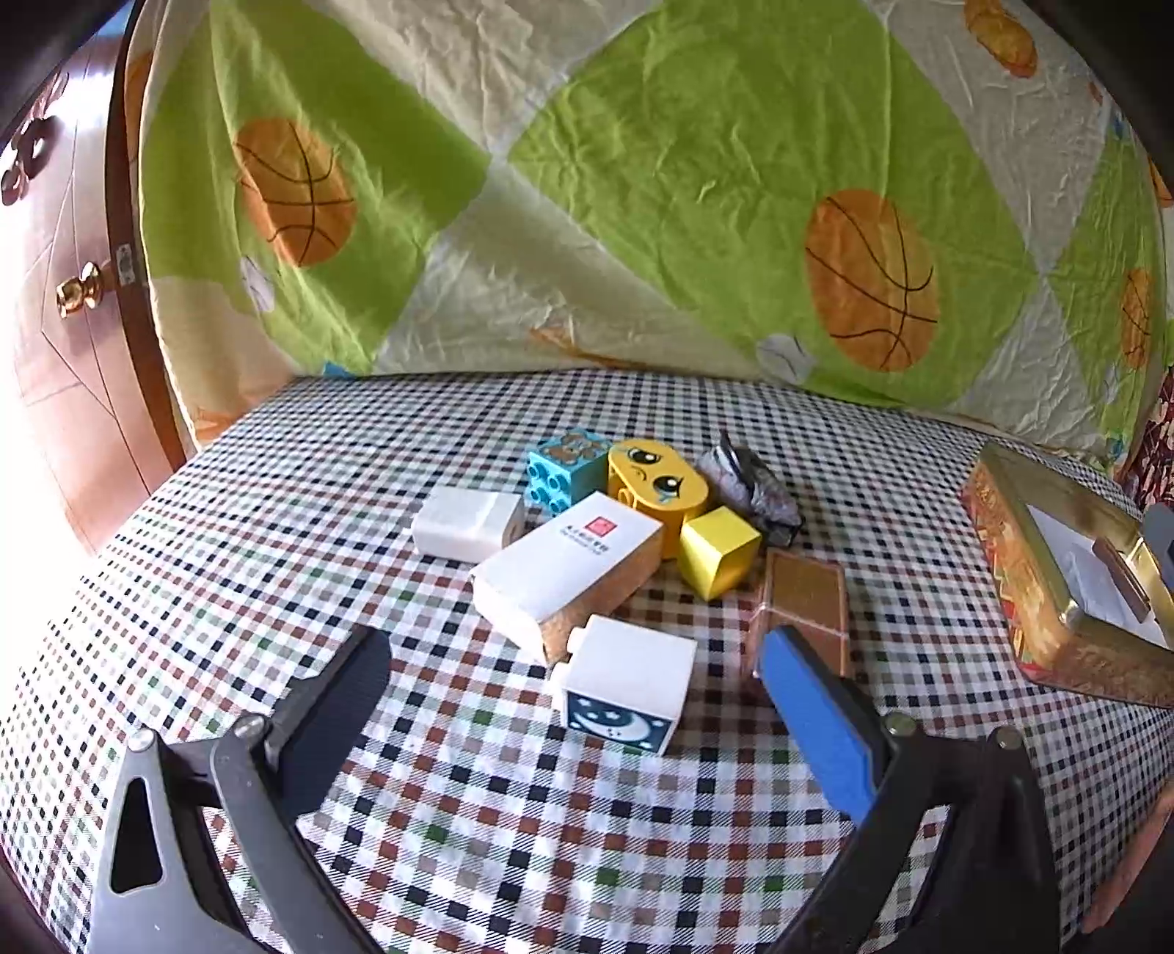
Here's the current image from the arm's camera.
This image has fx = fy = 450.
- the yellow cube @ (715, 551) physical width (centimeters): 4
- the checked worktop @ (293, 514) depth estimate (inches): 9
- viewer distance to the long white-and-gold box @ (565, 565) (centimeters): 18
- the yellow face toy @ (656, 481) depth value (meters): 0.21
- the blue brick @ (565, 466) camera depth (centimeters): 23
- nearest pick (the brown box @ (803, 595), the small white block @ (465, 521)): brown box
